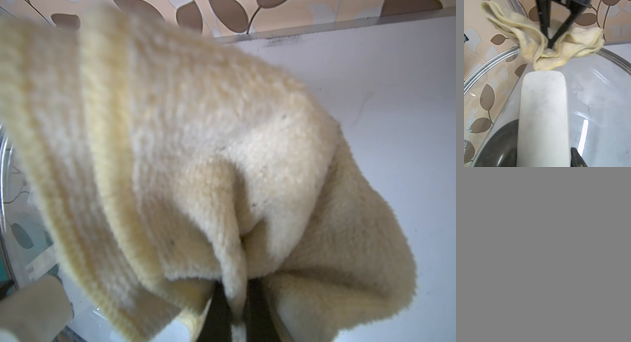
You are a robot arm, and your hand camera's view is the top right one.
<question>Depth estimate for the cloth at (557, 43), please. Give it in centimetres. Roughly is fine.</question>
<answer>around 16 centimetres</answer>
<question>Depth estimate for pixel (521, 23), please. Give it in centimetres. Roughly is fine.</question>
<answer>around 15 centimetres</answer>
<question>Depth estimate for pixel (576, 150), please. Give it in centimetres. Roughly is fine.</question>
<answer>around 9 centimetres</answer>
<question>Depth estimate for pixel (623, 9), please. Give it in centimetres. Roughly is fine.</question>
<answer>around 47 centimetres</answer>
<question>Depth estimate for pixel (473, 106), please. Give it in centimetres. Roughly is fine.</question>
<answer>around 48 centimetres</answer>
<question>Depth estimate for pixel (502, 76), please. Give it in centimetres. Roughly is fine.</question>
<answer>around 59 centimetres</answer>
